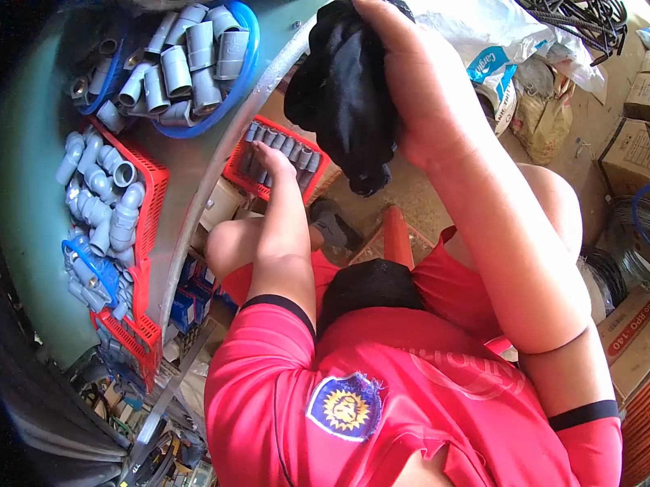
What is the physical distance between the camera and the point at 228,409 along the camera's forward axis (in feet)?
0.497

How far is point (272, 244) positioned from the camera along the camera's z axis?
40.6 cm

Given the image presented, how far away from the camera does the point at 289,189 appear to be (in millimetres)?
526

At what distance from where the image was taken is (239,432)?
0.137 metres

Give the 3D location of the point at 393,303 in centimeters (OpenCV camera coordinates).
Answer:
(10.8, 9.5, 37.7)

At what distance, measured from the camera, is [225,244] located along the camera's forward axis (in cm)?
48.0

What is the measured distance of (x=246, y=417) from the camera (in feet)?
0.478

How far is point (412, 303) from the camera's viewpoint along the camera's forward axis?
1.224 ft

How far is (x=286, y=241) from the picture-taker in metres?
0.418

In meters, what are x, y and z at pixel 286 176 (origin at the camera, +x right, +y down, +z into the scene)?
(-0.088, -0.150, 0.548)

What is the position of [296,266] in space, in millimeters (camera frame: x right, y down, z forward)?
(-42, 34, 369)

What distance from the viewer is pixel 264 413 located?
0.149m

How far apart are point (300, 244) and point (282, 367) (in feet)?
0.849
